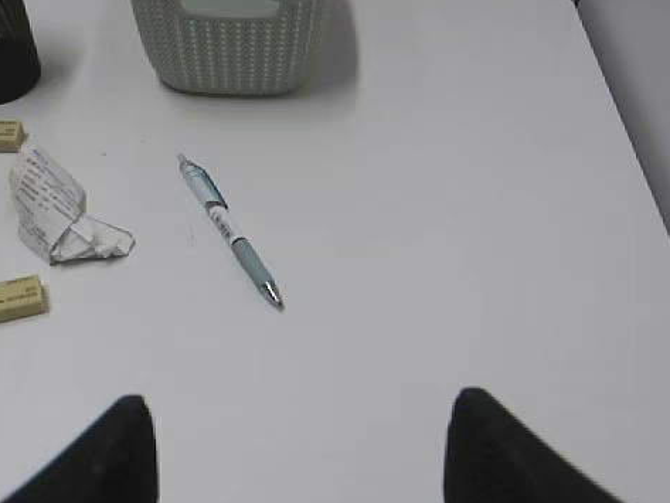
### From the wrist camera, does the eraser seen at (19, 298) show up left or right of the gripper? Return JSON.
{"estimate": "left"}

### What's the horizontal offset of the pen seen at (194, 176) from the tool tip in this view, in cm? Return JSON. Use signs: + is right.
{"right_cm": -7.0}

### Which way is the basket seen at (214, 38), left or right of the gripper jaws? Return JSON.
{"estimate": "left"}

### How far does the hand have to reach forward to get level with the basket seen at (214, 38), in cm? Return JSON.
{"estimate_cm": 42.2}

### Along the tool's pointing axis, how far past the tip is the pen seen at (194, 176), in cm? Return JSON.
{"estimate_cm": 37.3}

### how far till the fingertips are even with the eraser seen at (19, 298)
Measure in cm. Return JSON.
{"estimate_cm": 26.8}

